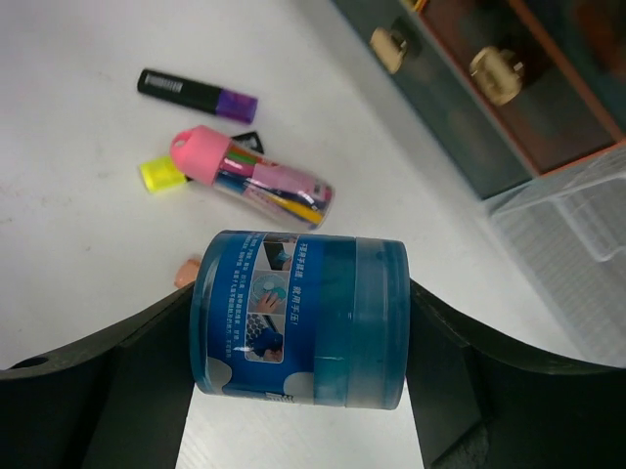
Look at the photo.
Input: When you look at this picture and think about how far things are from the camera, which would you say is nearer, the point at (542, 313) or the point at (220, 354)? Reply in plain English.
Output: Should be the point at (220, 354).
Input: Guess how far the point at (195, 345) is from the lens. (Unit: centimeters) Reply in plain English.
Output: The point at (195, 345) sits about 11.5 cm away.
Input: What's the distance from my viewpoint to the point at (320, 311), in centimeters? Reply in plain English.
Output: Estimated at 11.0 cm.
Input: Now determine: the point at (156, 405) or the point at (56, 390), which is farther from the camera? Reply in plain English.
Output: It would be the point at (156, 405).
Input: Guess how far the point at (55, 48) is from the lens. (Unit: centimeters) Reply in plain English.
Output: I'd say 34.0 cm.
